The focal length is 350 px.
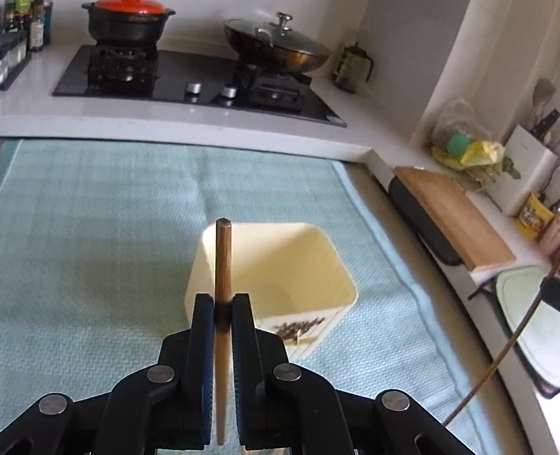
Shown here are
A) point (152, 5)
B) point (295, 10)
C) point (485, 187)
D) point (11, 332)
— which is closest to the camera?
point (11, 332)

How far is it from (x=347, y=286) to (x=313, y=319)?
0.067 meters

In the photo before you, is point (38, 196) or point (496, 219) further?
point (496, 219)

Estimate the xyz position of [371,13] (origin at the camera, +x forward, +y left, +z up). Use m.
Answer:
(1.143, -0.390, 0.815)

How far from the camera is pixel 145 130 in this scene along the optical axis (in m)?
0.649

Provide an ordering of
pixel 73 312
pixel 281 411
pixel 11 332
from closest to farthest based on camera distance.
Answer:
pixel 281 411
pixel 11 332
pixel 73 312

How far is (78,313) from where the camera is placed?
1.208 feet

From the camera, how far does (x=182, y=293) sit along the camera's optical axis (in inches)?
17.83

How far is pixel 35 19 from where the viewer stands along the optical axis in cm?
71.2

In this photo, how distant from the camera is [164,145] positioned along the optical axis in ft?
2.239

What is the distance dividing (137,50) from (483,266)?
0.954 m

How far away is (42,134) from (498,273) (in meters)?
0.988

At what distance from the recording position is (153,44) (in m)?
0.791

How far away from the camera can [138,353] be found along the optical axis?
36.8 centimetres

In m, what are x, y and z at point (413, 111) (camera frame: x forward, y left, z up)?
(1.020, -0.440, 0.362)

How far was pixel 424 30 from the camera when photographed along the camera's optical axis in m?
0.929

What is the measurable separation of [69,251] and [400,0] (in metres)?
1.259

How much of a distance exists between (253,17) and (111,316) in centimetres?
111.2

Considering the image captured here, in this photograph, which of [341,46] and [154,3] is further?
[341,46]

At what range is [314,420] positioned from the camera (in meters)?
0.065

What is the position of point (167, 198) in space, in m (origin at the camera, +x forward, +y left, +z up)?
(0.575, 0.192, 0.049)

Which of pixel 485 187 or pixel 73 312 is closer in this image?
pixel 73 312

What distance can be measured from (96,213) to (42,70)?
1.764ft
